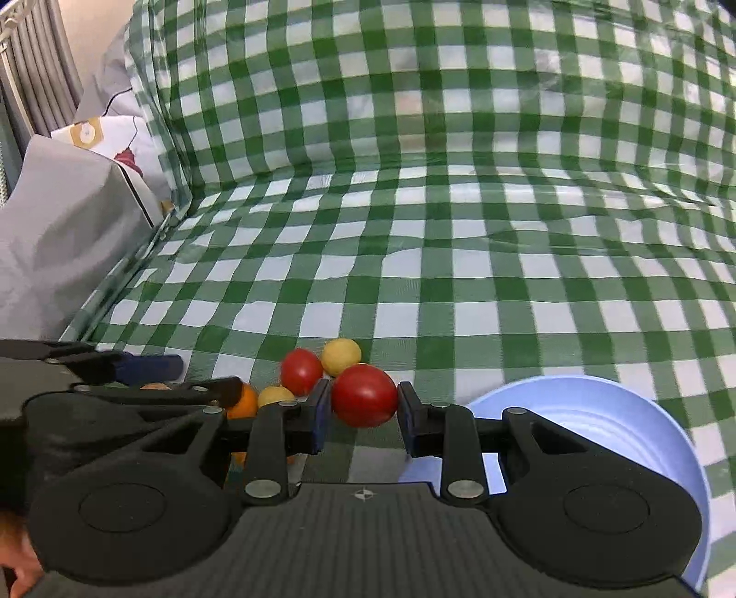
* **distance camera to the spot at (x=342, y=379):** 0.143 meters
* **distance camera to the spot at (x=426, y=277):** 0.292 meters
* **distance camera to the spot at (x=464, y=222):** 0.335 meters
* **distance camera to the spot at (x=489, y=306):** 0.259 meters
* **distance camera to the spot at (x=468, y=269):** 0.290 meters
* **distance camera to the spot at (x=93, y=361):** 0.150 meters
